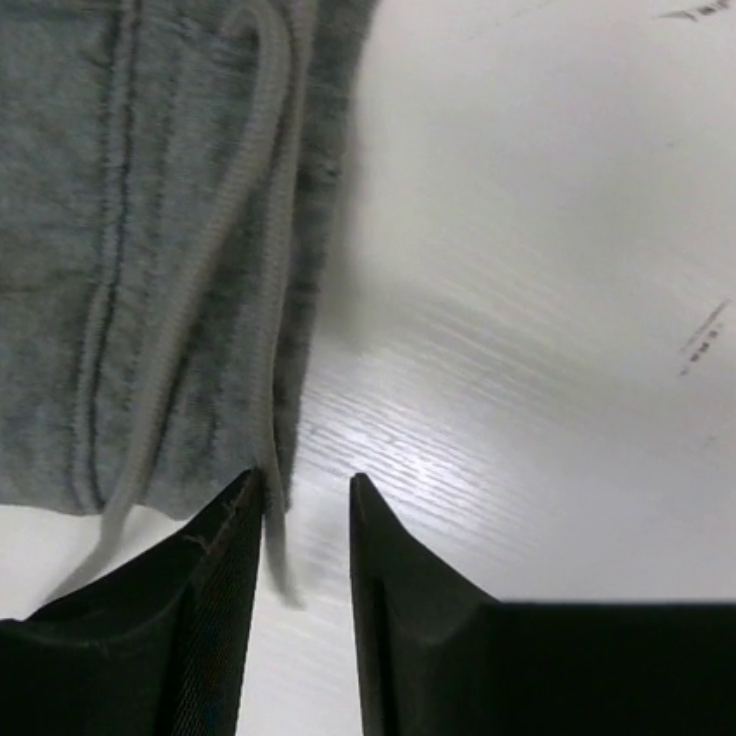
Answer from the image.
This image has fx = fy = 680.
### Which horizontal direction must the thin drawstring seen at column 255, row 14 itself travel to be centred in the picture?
Right.

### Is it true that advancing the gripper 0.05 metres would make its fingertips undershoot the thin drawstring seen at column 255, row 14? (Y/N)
Y.

